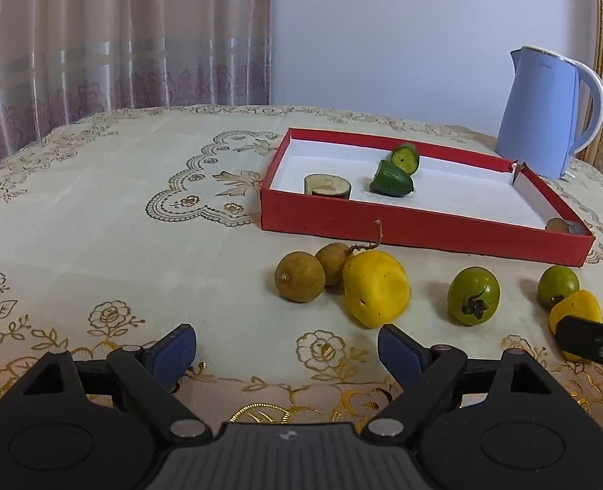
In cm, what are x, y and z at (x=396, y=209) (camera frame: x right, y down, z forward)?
(6.7, -2.5, 23.3)

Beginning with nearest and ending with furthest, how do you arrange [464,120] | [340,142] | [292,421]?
[292,421]
[340,142]
[464,120]

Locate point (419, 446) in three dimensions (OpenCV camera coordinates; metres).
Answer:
(0.023, 0.038, 0.053)

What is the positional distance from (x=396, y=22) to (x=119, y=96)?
3.291 feet

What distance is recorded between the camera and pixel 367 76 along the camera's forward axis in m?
1.182

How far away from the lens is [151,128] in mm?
507

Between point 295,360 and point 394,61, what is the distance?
127.3 cm

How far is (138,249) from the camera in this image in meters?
0.226

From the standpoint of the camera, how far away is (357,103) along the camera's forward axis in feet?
4.108

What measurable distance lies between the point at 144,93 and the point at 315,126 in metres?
0.692

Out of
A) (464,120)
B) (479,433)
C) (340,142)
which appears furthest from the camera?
(464,120)

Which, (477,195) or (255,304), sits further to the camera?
(477,195)

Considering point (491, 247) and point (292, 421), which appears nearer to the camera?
point (292, 421)

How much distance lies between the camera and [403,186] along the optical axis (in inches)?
12.17

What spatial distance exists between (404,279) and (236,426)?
0.472 ft

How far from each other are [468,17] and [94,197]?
131.3cm

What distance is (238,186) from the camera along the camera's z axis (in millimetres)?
324

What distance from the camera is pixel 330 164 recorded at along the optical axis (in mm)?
383

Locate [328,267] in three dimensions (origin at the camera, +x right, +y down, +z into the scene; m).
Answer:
(0.016, 0.013, 0.197)

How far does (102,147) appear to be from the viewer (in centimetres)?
42.8

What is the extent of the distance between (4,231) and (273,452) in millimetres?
335

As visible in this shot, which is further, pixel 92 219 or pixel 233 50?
pixel 233 50

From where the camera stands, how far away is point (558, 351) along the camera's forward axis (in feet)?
0.524
